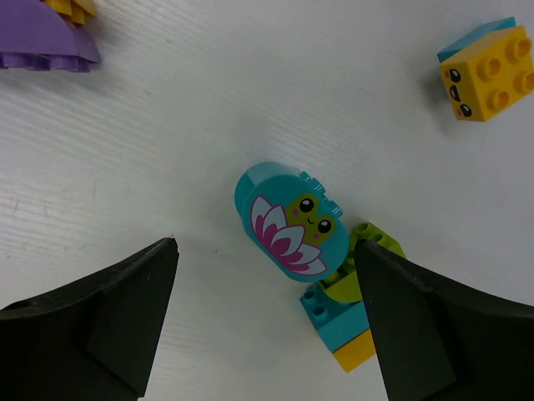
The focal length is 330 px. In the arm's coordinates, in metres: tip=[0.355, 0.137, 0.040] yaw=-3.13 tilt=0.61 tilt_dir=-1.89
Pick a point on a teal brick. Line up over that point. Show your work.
Teal brick: pixel (509, 22)
Where the gripper would land: (261, 240)
Gap right in the picture ~ 0.129 m
Gap up in the picture ~ 0.100 m
Picture right, in the arm's axes = (cos(yaw), sin(yaw)) = (cos(-3.13), sin(-3.13)) = (-1.000, -0.012)
Picture up, in the arm's axes = (-sin(yaw), cos(yaw)) = (0.012, -1.000)
Move = gap right * picture right + gap up * picture up = 0.129 * (-1.000, -0.012) + 0.100 * (0.012, -1.000) = (-0.128, -0.102) m
New position = tip + move = (0.355, 0.137) + (-0.128, -0.102) = (0.227, 0.035) m
Distance to move = sqrt((-0.128)**2 + (-0.102)**2) = 0.164 m
Lined up to begin with (within 0.02 m)? 0.164 >= 0.02, so no
